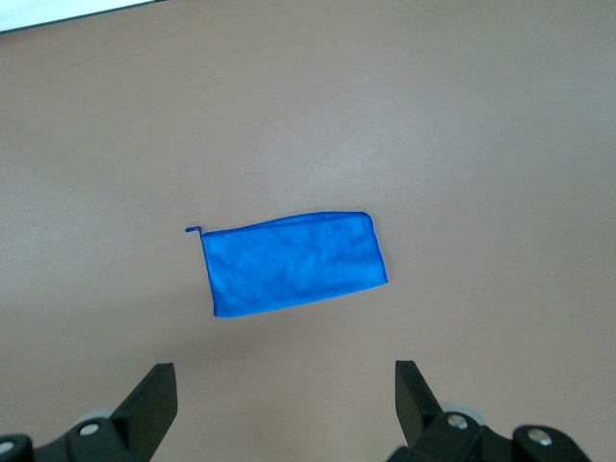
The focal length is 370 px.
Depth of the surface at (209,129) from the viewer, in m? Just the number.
0.630
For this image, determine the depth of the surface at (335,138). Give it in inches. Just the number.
25.0
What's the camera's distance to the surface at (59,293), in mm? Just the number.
643
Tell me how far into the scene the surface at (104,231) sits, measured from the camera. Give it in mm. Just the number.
638
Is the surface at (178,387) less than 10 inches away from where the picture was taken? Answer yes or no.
no
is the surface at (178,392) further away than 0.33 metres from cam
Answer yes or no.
yes
